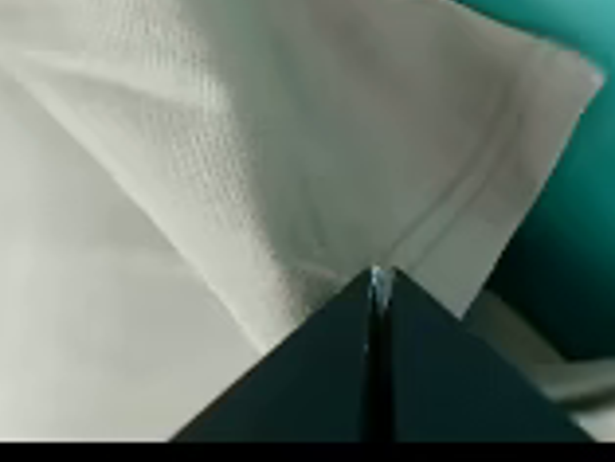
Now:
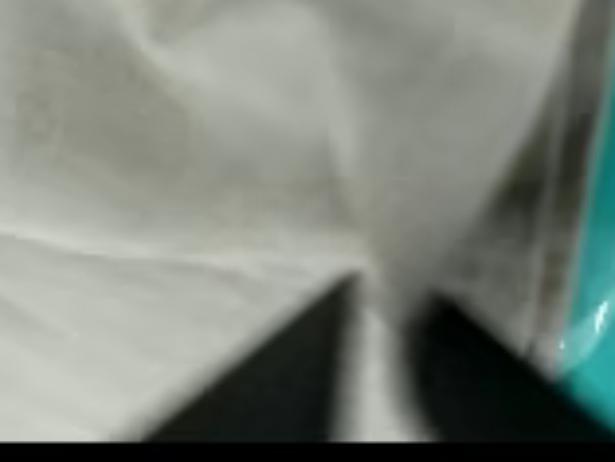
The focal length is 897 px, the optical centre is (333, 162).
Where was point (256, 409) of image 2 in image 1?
on the gripper
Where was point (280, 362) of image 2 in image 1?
on the gripper
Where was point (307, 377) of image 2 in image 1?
on the gripper
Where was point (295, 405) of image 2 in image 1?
on the gripper
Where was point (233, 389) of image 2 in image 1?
on the gripper
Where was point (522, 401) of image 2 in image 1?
on the gripper
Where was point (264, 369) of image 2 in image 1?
on the gripper
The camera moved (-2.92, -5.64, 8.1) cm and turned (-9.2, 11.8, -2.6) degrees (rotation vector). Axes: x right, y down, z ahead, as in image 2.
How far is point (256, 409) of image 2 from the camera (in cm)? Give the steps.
Same point in image 1: it moves with the camera, so can't triangulate
Depth: about 11.1 cm
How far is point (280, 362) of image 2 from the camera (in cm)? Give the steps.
Same point in image 1: it moves with the camera, so can't triangulate
Depth: about 12.6 cm
